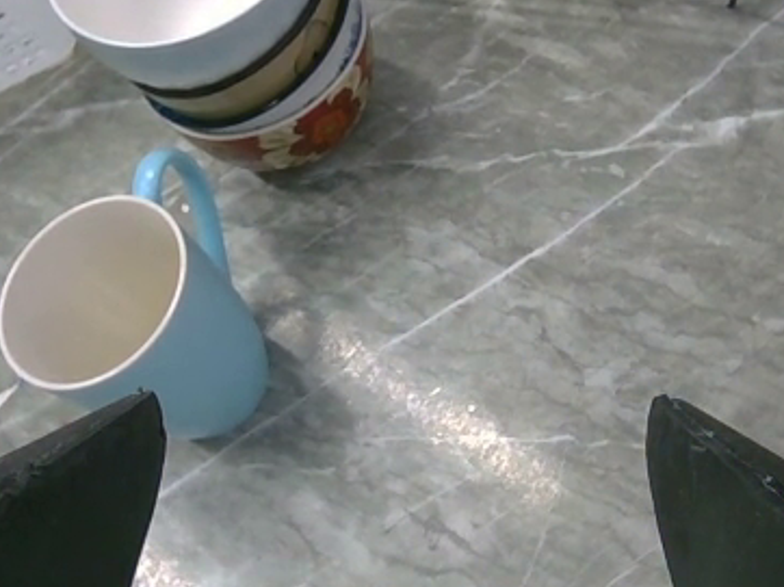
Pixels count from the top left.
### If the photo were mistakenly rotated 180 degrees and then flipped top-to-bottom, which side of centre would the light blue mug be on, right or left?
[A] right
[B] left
[A] right

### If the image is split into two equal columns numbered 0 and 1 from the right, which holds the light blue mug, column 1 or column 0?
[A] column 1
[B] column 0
[A] column 1

